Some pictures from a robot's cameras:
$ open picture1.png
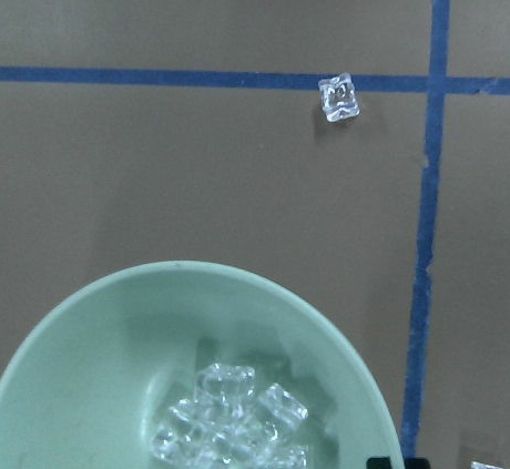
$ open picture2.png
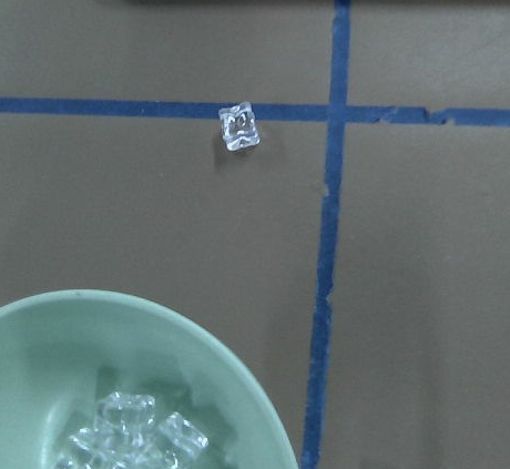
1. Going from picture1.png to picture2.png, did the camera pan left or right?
right
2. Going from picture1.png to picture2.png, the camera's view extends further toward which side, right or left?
right
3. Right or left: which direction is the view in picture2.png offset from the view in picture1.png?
right
